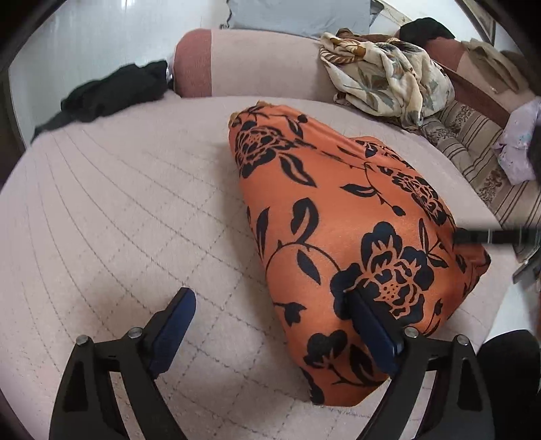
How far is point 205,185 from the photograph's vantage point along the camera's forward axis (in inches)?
7.74

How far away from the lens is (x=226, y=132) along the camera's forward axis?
280mm

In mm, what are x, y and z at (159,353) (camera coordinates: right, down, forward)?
(-44, 49, 64)

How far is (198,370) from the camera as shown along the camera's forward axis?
9.7 cm

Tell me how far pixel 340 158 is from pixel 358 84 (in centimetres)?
47.2

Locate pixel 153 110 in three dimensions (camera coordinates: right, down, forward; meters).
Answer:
(-0.245, -0.254, 0.328)

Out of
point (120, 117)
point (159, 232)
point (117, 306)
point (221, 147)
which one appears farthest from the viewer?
point (120, 117)

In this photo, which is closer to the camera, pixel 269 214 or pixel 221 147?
pixel 269 214

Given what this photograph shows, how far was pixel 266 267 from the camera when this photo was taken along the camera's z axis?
115mm

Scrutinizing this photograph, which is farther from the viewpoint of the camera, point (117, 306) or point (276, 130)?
point (276, 130)

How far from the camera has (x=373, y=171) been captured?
0.535 ft

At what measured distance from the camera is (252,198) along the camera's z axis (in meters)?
0.136

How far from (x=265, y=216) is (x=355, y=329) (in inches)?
3.17

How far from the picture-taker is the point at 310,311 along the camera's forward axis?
0.093m

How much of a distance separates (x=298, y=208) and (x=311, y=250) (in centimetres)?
2.6

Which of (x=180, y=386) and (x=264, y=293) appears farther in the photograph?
(x=264, y=293)

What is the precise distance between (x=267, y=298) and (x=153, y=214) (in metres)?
0.123

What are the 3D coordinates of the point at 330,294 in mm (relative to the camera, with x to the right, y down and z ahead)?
(30, 31, 96)

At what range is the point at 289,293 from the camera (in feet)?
0.326

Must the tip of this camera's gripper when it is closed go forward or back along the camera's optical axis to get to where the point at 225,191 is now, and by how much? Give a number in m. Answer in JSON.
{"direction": "forward", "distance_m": 0.064}

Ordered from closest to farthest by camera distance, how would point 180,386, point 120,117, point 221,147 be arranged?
point 180,386 < point 221,147 < point 120,117

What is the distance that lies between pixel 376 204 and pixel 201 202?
14.6cm

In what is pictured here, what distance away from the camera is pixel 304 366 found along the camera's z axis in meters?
0.088

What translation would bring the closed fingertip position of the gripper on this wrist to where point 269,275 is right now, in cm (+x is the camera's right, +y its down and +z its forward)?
(0.0, -1.0, -1.7)

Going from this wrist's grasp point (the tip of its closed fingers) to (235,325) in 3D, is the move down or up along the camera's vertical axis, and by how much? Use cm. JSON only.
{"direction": "down", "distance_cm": 2.4}

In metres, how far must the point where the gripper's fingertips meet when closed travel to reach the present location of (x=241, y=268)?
0.027

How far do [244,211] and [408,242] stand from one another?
0.134 metres
